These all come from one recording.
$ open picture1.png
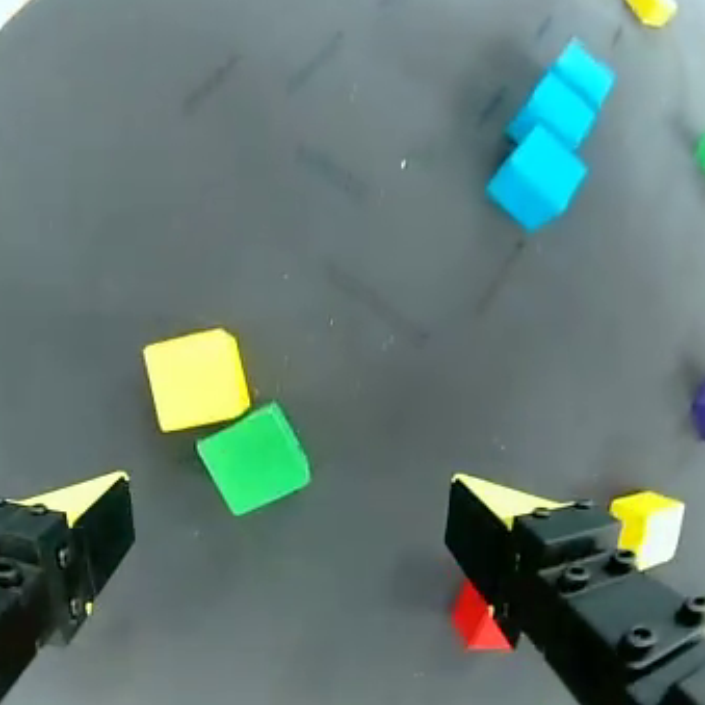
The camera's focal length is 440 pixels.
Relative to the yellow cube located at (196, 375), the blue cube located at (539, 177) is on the right in the image.
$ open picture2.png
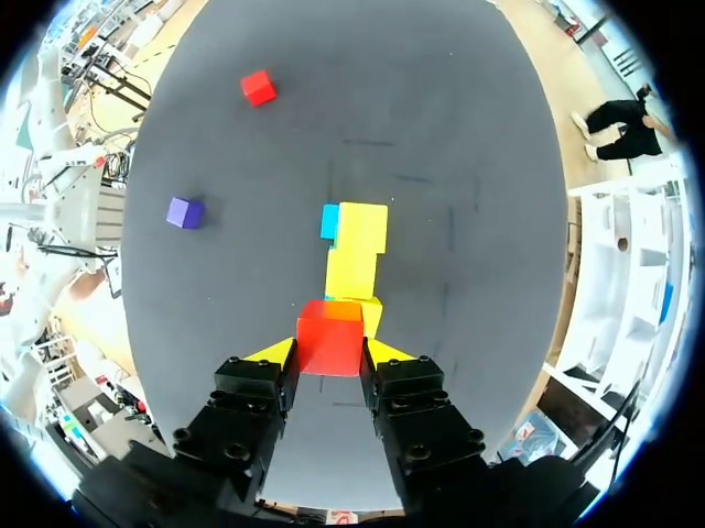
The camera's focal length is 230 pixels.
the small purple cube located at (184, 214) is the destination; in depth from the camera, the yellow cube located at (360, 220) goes farther
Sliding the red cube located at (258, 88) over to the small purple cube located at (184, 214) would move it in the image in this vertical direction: down.
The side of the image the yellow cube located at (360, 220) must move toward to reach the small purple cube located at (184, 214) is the left.
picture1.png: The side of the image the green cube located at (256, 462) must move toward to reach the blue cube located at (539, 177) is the right.
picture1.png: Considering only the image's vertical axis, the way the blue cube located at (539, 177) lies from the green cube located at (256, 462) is up.
